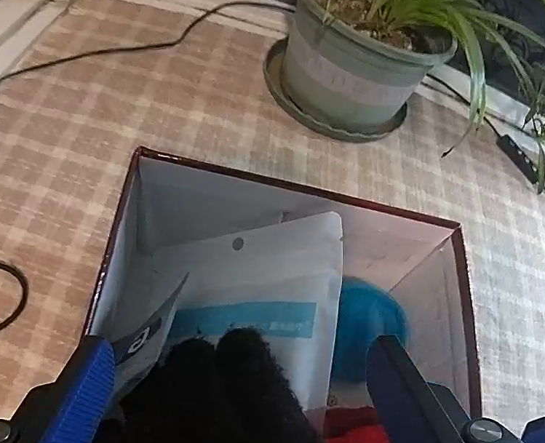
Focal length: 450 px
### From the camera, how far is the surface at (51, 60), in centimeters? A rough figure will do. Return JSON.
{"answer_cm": 38}

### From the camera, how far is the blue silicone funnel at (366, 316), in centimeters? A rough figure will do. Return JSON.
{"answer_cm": 27}

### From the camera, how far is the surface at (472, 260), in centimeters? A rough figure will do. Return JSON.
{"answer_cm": 39}

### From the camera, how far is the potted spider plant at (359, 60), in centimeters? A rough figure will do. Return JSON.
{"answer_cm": 36}

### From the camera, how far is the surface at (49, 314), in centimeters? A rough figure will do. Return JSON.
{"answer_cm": 25}

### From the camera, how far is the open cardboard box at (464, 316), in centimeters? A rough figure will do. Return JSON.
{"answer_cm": 23}

